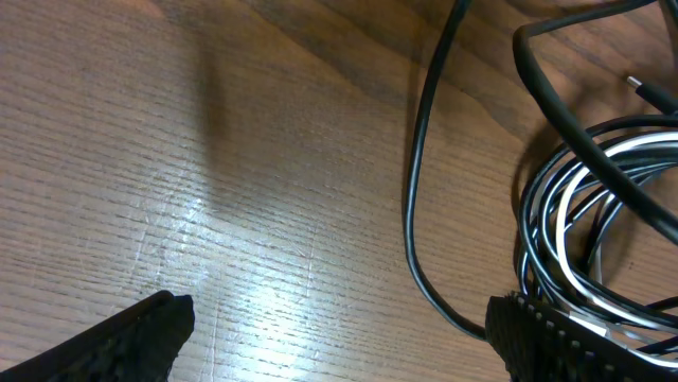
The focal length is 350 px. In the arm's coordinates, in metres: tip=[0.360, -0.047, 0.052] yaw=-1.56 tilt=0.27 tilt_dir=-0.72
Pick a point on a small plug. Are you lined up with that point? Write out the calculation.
Small plug: pixel (658, 97)
Where the gripper would land: (314, 231)
Error right in the picture ≈ 0.150 m
Error up in the picture ≈ 0.059 m
Picture right, in the arm's axes = (cos(yaw), sin(yaw)) = (cos(-1.56), sin(-1.56)) = (0.011, -1.000)
Picture up, in the arm's axes = (-sin(yaw), cos(yaw)) = (1.000, 0.011)
Move = error right · picture right + error up · picture up = 0.150 · (0.011, -1.000) + 0.059 · (1.000, 0.011) = (0.061, -0.149) m
Target = tip + move = (0.360, -0.047) + (0.061, -0.149) = (0.421, -0.196) m
Distance to move = √(0.061² + (-0.149)²) = 0.161 m
Lined up (within 0.02 m)? 0.161 ≥ 0.02, so no
